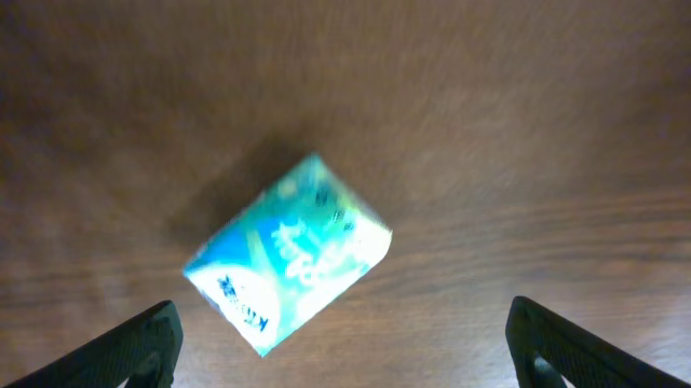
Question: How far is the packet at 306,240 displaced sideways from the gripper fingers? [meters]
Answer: Left by 0.016 meters

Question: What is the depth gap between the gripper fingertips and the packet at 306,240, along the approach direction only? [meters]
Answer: Approx. 0.049 meters

